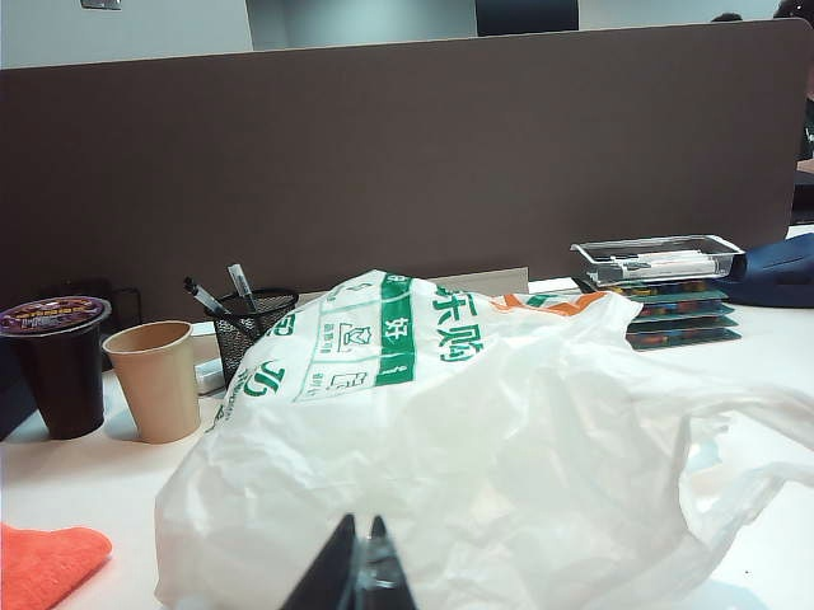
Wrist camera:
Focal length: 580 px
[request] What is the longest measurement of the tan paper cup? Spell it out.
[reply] Eleven centimetres.
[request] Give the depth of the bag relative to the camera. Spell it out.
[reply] Twenty-eight centimetres.
